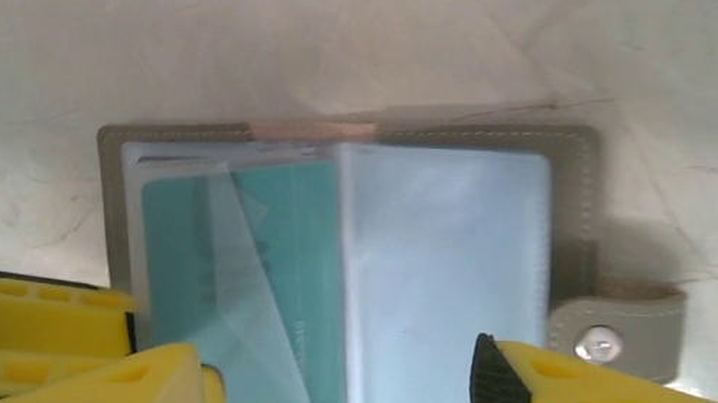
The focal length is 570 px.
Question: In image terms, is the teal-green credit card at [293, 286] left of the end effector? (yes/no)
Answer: yes

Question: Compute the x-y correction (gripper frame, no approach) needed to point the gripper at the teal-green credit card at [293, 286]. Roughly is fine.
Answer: left 1 cm, down 3 cm

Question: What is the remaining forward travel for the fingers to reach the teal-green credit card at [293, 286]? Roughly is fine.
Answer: 6 cm

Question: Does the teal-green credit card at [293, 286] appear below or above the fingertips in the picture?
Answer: above

